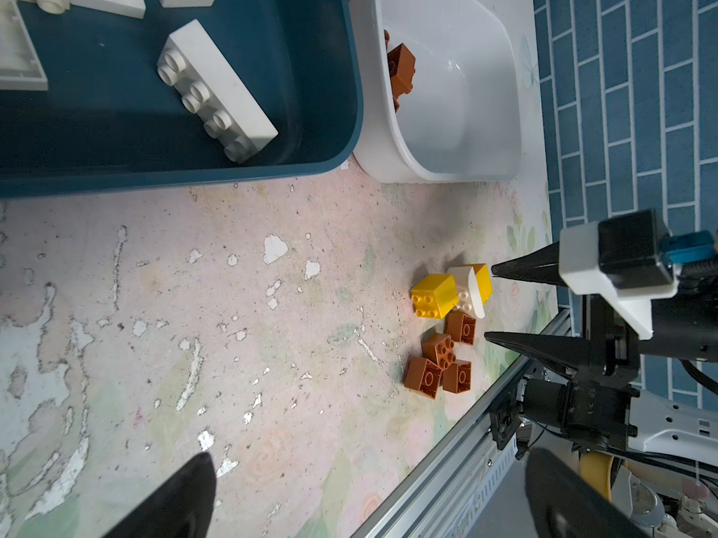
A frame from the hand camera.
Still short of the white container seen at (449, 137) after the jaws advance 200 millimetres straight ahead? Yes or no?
Yes.

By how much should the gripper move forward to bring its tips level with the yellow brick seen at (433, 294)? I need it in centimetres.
About 21.8 centimetres, forward only.

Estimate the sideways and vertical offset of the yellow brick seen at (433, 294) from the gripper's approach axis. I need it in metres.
Shift 0.068 metres to the right and 0.071 metres down.

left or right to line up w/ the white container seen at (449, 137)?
Confirmed: right.

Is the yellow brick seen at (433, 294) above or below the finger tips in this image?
In the image, the yellow brick seen at (433, 294) is above the finger tips.

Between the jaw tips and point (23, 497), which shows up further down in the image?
In the image, point (23, 497) appears further down.

